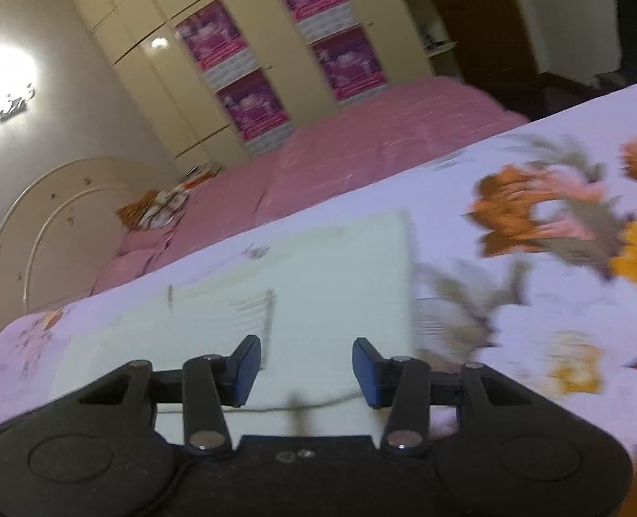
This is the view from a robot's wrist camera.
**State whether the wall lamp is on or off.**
on

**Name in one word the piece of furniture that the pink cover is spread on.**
bed

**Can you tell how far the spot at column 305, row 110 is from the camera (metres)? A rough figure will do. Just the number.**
2.2

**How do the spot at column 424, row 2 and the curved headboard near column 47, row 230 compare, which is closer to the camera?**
curved headboard near column 47, row 230

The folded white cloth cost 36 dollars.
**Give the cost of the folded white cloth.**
36 dollars

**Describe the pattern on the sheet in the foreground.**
floral

